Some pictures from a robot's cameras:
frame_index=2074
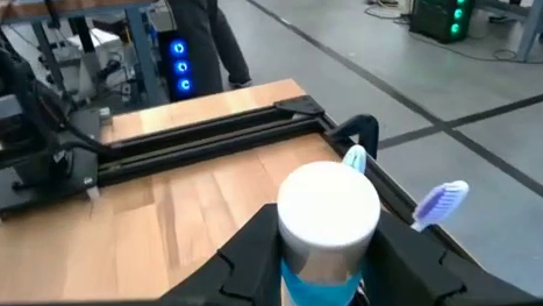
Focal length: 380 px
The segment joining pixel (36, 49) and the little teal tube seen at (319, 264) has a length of 10.5 feet.
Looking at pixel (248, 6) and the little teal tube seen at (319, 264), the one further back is pixel (248, 6).
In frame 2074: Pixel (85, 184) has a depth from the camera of 1.5 feet.
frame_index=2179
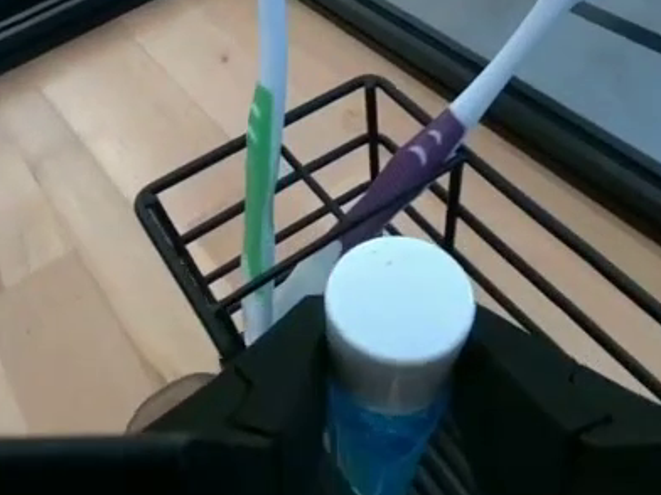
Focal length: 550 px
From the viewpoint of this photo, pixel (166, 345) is 0.7 feet away.
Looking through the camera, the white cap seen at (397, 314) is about 0.3 feet away.
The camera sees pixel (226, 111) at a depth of 1.0 feet.
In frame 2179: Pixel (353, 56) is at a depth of 1.0 feet.
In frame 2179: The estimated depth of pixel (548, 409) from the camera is 0.2 feet.
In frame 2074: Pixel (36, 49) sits 8.9 feet from the camera.
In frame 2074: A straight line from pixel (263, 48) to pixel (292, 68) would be 1.6 feet long.
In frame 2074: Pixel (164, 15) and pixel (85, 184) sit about 7.1 feet from each other.
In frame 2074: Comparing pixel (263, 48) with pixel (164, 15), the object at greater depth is pixel (263, 48).
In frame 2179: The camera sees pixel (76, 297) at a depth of 0.8 feet.
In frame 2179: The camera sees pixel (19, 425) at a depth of 0.7 feet.
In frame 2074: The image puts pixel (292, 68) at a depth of 9.3 feet.
